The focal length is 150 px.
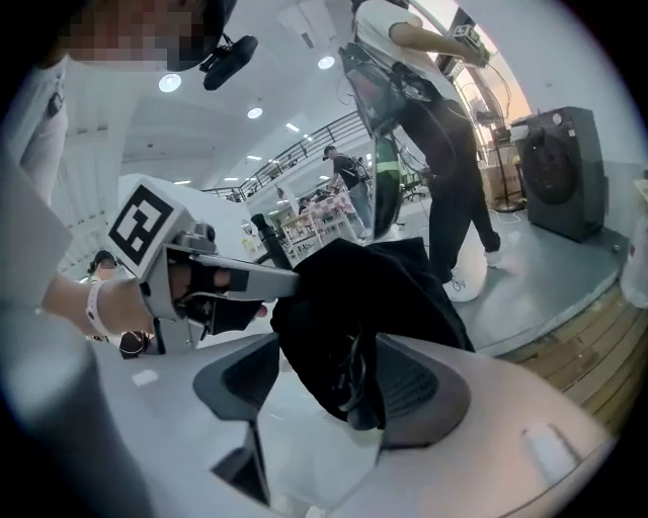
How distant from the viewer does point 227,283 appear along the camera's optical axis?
4.36 inches

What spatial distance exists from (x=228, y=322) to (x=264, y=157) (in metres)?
8.25

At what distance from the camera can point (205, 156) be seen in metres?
5.05

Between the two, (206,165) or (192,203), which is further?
(206,165)

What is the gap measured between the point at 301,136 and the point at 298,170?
5.324 feet

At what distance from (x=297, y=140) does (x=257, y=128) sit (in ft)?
5.71

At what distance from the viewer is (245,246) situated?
4.72 m

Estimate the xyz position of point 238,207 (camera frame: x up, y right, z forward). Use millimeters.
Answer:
(1934, -3222, 5183)

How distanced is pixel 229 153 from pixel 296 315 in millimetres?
8442

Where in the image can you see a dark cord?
(356, 379)

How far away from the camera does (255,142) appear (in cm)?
542.3

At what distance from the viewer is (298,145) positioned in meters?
5.56

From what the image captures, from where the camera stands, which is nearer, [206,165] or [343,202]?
[343,202]

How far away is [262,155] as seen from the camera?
6.10m

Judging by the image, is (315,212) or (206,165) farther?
(206,165)

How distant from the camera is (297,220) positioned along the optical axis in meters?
1.75

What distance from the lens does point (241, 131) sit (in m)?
4.72

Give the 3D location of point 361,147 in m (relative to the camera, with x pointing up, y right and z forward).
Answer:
(4.373, 1.495, 5.093)
